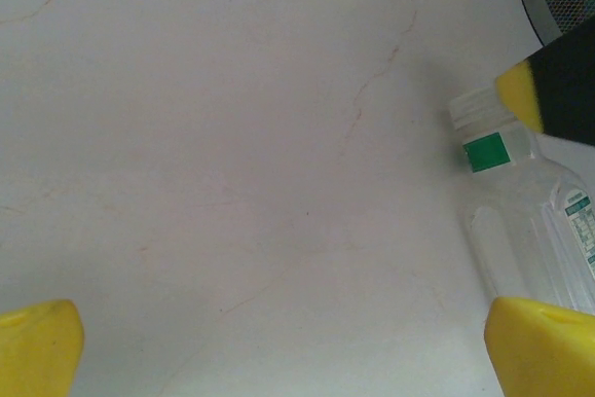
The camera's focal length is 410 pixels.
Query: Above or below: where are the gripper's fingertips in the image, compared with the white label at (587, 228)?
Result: below
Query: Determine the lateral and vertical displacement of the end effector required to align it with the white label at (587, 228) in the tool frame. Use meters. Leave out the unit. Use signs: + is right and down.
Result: 0.168, 0.052
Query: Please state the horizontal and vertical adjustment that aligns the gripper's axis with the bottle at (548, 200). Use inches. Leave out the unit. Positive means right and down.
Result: 5.9, 1.6
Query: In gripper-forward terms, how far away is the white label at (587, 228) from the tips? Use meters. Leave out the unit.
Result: 0.115
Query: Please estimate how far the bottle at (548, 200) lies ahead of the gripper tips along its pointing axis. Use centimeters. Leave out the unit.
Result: 12.6
